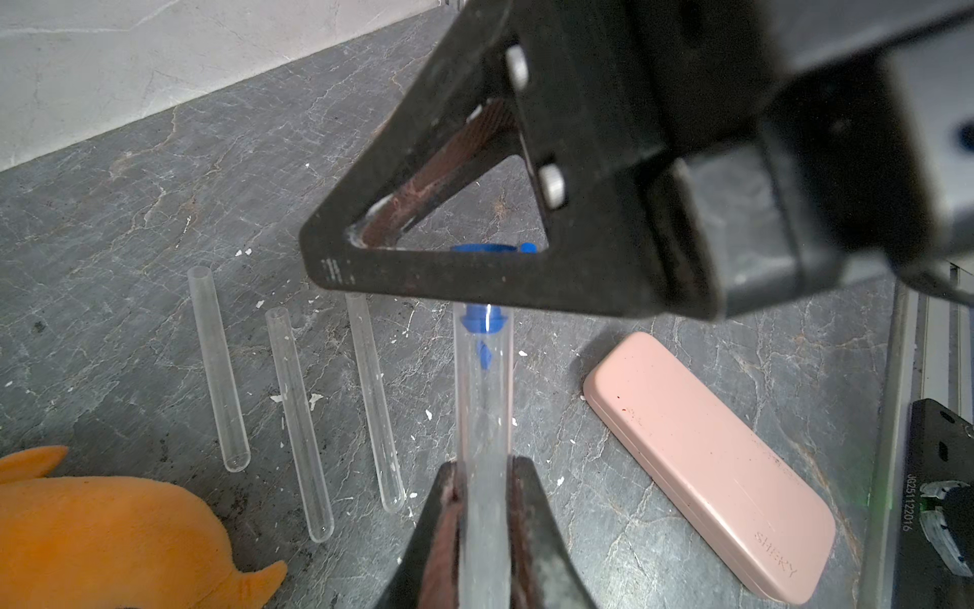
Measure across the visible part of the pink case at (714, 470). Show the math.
Actual span ~ 7.2 cm
Edges: (677, 506), (754, 434)
Span in the image = sqrt((754 - 677)**2 + (506 - 434)**2) = 105 px
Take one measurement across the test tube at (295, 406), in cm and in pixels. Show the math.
Actual span ~ 15.6 cm
Edges: (275, 307), (324, 540)
Span in the image = sqrt((324 - 275)**2 + (540 - 307)**2) = 238 px
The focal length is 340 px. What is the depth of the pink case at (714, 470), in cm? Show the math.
Depth = focal length * actual span / span in the image = 340 * 7.2 / 105 = 23.3 cm
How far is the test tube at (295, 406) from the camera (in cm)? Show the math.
Depth = focal length * actual span / span in the image = 340 * 15.6 / 238 = 22.3 cm
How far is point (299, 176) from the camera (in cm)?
34.2
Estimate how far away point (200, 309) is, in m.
0.256
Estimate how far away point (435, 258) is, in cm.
7.8
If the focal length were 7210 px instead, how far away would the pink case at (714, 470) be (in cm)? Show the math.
Depth = focal length * actual span / span in the image = 7210 * 7.2 / 105 = 494.4 cm
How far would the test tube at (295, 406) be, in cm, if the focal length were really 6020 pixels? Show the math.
Depth = focal length * actual span / span in the image = 6020 * 15.6 / 238 = 394.6 cm
